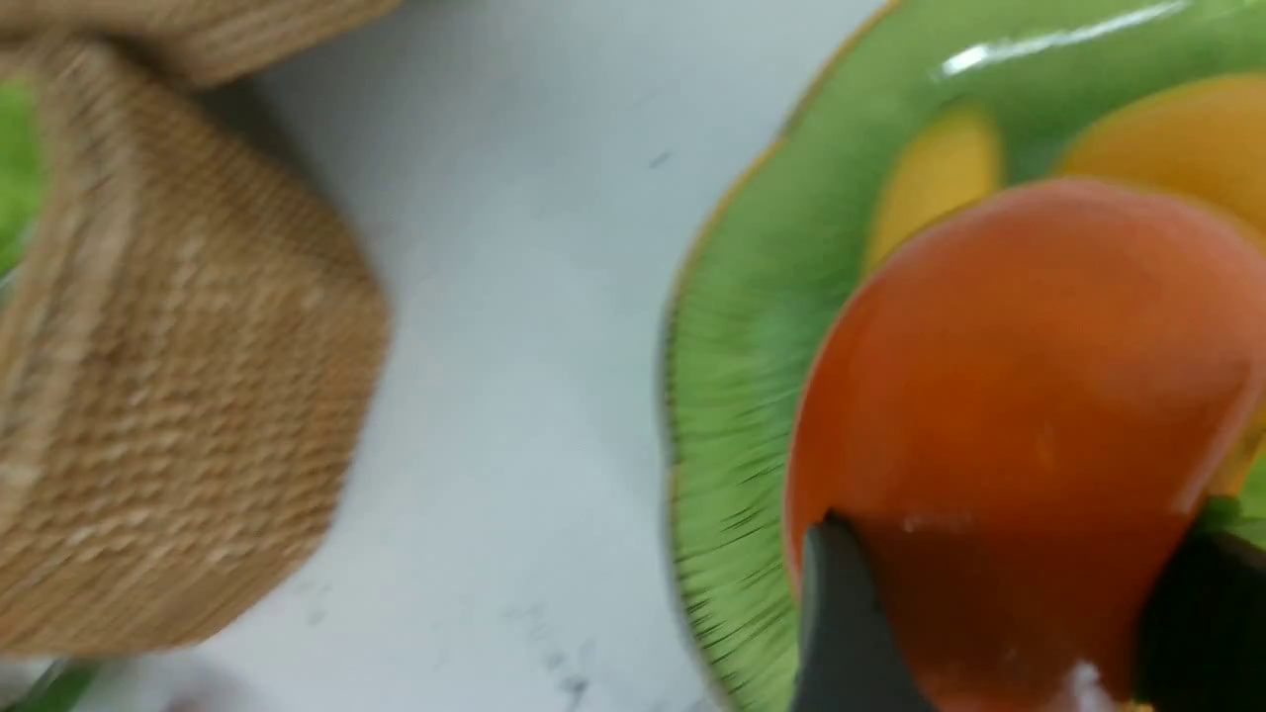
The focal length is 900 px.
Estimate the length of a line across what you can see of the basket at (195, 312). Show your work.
True size ≈ 18.1 cm
Edge pixels: (194, 109), (194, 642)
Size in the image = 642 - 109 = 533 px
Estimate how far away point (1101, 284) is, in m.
0.105
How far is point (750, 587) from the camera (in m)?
0.242
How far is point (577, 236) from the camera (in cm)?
32.8
